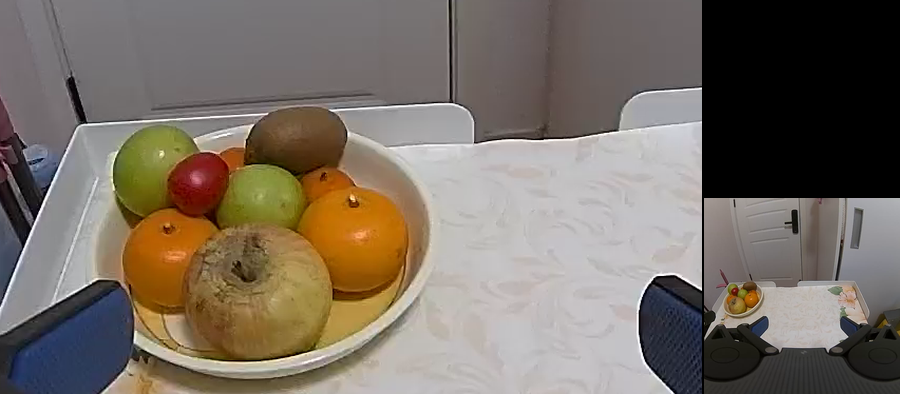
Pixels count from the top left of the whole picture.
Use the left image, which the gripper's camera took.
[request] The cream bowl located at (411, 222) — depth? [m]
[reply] 0.453
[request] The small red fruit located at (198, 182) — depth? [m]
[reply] 0.413
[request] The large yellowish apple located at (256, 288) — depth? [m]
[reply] 0.355
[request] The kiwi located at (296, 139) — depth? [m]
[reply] 0.458
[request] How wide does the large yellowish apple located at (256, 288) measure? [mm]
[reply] 71
